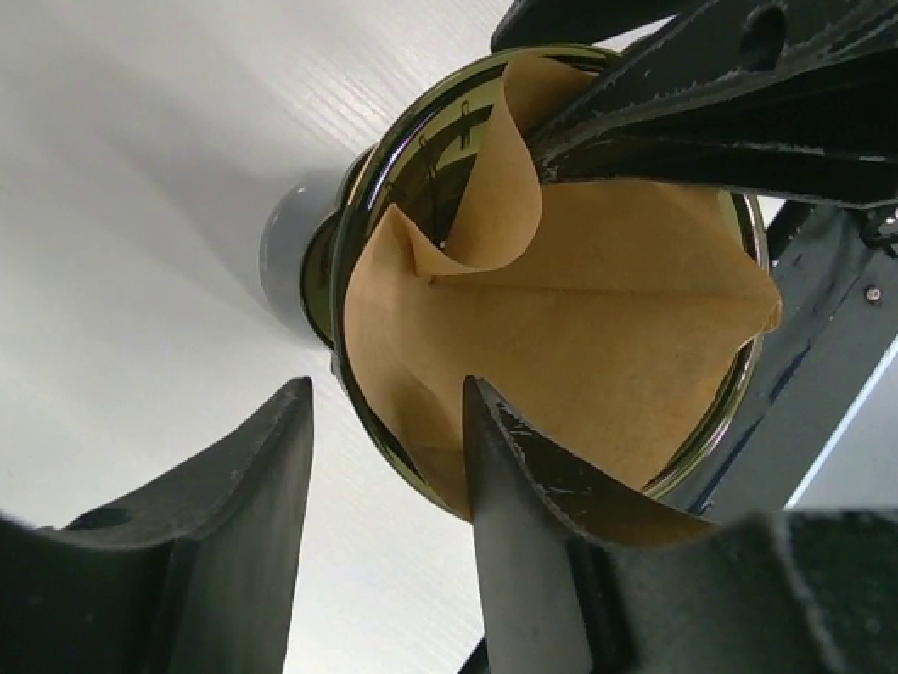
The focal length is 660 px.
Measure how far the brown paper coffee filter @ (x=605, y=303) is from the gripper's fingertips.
5.8 cm.
